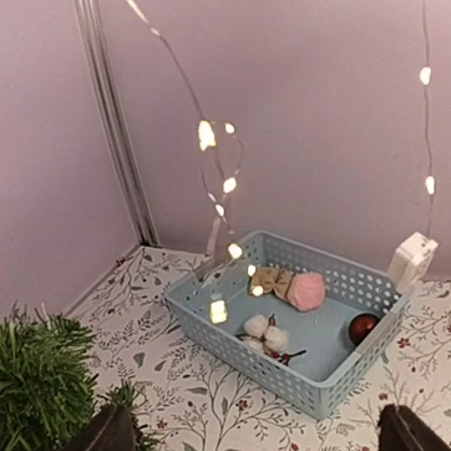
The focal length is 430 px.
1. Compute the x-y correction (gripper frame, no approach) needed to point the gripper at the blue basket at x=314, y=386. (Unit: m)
Right: 0.062 meters, down: 0.257 meters.
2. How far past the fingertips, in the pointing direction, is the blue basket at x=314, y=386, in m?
0.238 meters.
